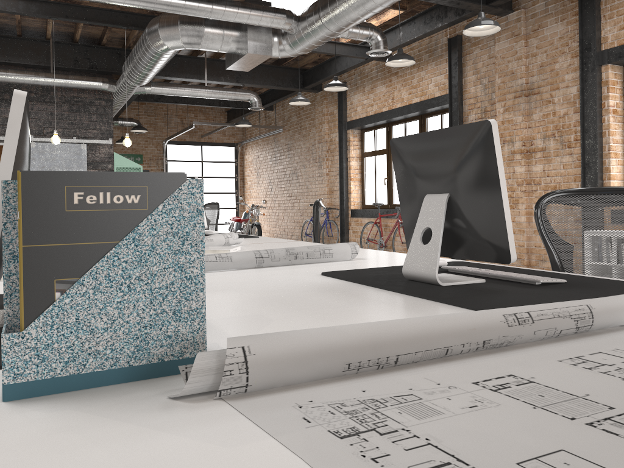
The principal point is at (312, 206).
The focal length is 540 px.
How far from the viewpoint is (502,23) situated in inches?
292

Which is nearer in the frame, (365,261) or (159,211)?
(159,211)

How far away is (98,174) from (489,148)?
3.62 feet

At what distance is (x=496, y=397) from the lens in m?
0.71

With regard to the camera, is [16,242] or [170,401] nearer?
[170,401]

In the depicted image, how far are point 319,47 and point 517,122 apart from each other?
11.7 feet

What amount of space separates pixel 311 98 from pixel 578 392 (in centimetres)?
1224

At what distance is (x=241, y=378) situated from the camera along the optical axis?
2.38 feet

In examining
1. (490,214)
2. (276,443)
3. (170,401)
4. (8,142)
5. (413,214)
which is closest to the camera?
(276,443)

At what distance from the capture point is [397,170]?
1911 mm

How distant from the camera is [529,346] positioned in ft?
3.13

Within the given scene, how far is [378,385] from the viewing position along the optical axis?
2.50 feet

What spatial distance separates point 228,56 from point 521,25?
3913mm

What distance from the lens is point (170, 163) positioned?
1582 cm

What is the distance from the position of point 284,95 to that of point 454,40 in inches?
212

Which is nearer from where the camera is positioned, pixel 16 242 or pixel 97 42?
pixel 16 242

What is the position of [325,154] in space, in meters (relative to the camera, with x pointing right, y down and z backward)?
(0.30, -1.15, -11.93)

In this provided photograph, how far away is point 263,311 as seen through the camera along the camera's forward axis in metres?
1.31

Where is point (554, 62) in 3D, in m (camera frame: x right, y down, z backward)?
(3.03, -1.80, -6.73)

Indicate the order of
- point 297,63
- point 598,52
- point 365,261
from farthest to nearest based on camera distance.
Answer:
point 297,63, point 598,52, point 365,261

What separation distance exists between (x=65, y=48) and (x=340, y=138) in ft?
18.0

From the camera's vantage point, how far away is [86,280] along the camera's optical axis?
77 centimetres

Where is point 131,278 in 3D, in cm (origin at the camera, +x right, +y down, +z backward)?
(-27, 11, -80)
